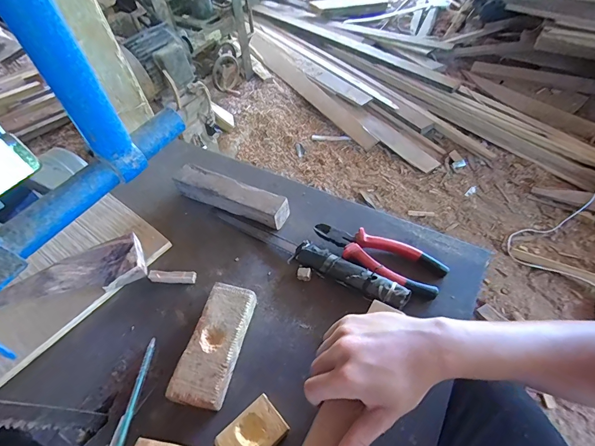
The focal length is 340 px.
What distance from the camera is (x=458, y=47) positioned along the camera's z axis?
6.574 ft

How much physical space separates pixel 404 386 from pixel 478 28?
253.4 centimetres

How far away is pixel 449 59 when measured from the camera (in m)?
2.077

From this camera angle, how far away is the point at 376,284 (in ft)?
1.424

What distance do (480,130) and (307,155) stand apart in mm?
872

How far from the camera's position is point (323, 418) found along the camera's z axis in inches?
11.73

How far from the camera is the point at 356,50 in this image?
221.0 cm

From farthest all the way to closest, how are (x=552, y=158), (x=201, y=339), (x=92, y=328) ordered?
(x=552, y=158) → (x=92, y=328) → (x=201, y=339)

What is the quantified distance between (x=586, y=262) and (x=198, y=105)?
1619 millimetres

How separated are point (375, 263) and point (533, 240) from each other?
121.8cm

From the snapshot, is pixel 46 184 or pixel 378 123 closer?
pixel 46 184

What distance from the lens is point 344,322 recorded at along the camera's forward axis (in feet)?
1.084

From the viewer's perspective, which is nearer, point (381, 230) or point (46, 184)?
point (381, 230)

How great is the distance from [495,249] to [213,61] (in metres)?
1.711

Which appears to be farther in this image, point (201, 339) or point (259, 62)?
point (259, 62)

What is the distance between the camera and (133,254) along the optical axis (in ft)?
1.509

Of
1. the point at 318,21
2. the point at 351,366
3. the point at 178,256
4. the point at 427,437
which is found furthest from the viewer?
the point at 318,21

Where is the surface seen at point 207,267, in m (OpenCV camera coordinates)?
(-0.129, 0.064, 0.489)

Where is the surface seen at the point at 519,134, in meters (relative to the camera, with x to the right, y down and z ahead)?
(1.074, -0.426, 1.653)

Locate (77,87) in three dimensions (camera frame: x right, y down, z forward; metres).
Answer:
(-0.146, -0.090, 0.227)

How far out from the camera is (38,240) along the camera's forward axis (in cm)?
24.6

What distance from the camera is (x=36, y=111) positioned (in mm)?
1899

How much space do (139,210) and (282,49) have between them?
6.649ft
